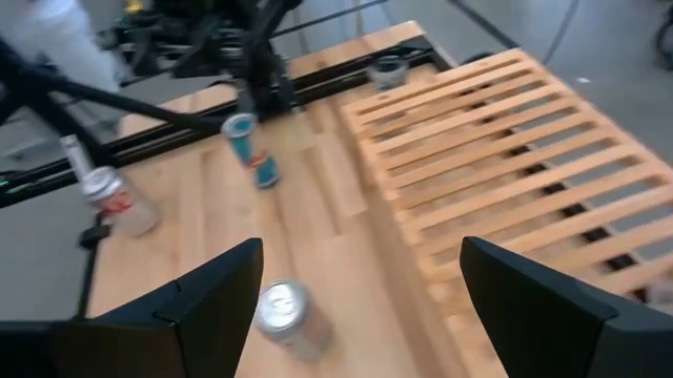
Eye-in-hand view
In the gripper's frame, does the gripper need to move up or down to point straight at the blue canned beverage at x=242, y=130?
Down
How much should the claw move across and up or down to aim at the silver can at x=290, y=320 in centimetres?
Left 5.4 cm, down 18.3 cm
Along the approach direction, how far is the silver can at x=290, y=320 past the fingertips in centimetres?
17.5 cm
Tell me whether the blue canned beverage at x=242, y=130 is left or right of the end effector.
Left
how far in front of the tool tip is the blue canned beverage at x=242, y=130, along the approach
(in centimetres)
41.4 cm
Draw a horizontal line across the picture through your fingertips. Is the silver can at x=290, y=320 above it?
No
